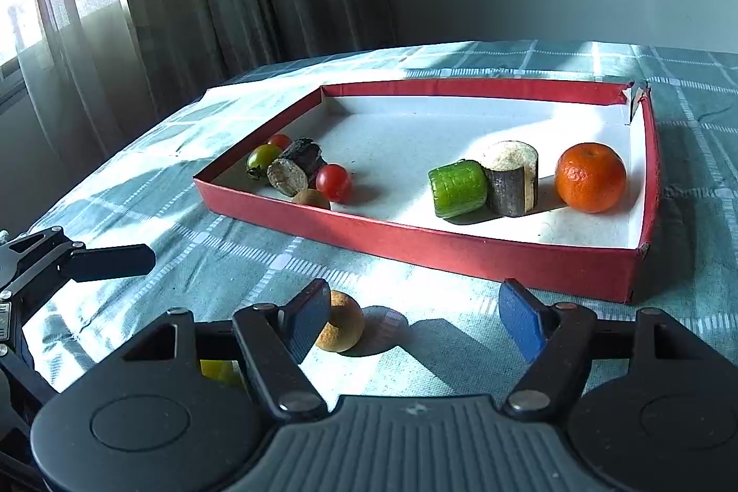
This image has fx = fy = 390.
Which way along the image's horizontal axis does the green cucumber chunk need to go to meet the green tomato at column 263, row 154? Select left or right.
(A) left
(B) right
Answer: (A) left
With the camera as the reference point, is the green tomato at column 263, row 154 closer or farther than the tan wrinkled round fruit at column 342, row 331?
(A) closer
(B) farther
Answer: (B) farther
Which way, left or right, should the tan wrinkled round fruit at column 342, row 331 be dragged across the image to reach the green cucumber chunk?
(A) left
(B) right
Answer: (B) right
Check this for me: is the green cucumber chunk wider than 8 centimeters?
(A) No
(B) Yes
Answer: (A) No
